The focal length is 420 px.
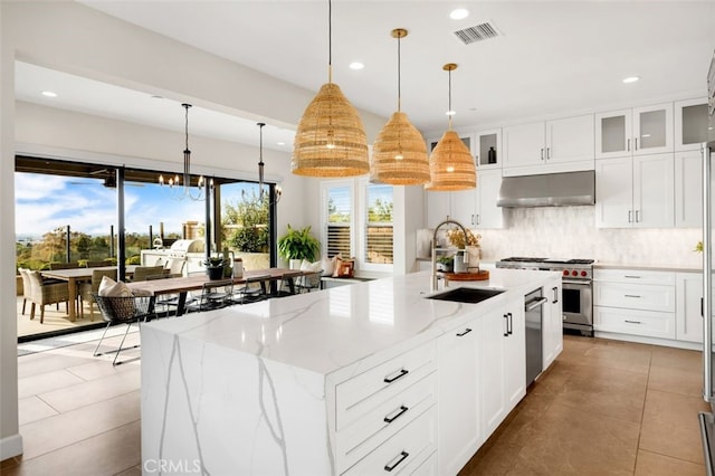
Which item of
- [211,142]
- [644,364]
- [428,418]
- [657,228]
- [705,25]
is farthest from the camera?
[211,142]

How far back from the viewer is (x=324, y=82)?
4.14 m

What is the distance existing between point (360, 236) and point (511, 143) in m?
3.11

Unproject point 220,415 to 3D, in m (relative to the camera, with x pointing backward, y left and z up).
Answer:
(-1.62, 0.53, -0.68)

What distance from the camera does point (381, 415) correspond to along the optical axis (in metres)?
1.55

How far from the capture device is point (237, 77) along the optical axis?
3754 mm

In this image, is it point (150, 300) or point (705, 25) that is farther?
point (150, 300)

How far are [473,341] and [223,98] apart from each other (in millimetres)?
2867

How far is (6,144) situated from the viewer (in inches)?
96.6

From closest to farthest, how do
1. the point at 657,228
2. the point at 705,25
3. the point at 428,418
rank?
the point at 428,418, the point at 705,25, the point at 657,228

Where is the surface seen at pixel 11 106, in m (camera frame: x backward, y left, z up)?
(-2.51, 2.07, 0.79)

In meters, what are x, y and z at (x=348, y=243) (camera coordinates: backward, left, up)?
(-7.96, 0.18, -0.10)

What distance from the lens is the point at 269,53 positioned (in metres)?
3.53

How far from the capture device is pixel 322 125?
88.2 inches

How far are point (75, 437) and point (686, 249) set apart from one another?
20.5 feet

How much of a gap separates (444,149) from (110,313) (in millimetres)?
3642

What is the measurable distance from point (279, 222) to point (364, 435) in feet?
22.1

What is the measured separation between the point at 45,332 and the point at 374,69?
5.11 m

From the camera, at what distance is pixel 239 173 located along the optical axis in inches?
283

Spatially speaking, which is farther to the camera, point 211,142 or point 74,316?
point 211,142

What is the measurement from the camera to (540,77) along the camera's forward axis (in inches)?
163

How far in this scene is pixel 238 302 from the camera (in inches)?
209

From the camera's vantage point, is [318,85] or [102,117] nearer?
[318,85]
